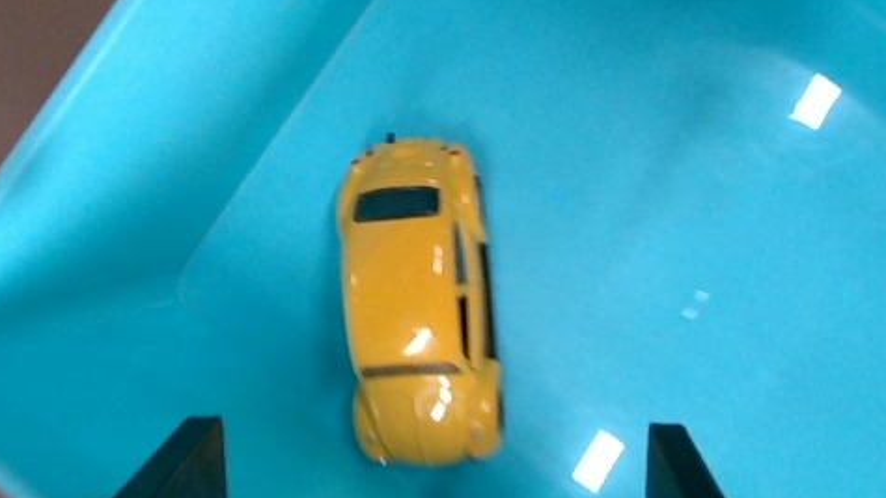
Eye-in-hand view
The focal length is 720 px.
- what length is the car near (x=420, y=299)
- I'd guess 10.1 cm.
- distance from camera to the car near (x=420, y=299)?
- It's roughly 21.0 cm from the lens.
